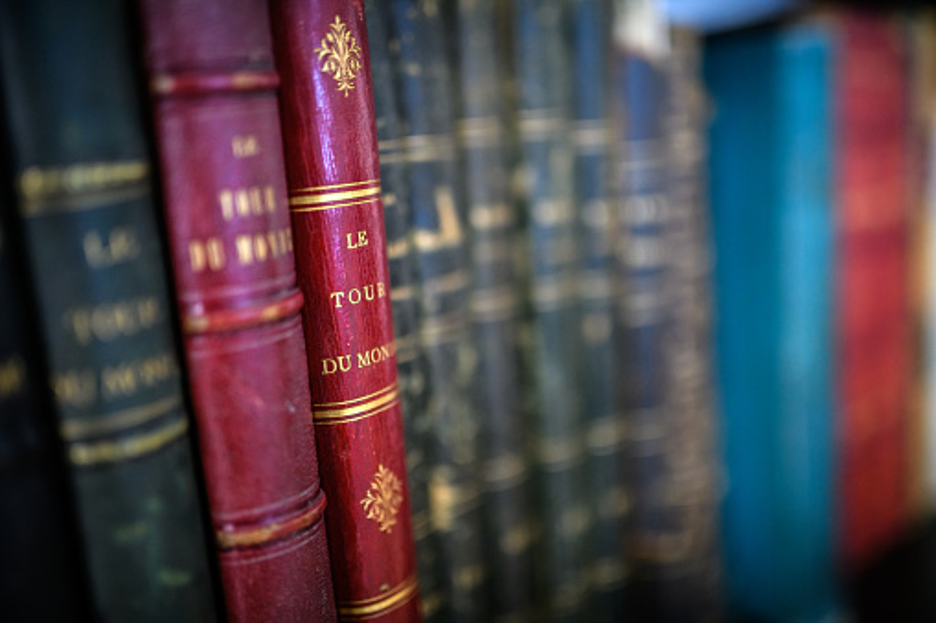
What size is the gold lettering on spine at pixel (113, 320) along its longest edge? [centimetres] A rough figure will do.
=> Approx. 3 centimeters
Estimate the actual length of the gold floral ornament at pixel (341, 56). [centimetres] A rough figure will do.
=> Approx. 3 centimeters
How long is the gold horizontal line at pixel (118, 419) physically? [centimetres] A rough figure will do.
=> Approx. 4 centimeters
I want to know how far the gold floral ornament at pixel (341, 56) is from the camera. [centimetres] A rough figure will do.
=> Approx. 32 centimeters
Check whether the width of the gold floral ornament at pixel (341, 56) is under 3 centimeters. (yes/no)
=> Yes
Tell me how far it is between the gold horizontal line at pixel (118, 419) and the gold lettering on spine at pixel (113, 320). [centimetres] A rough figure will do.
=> Approx. 4 centimeters
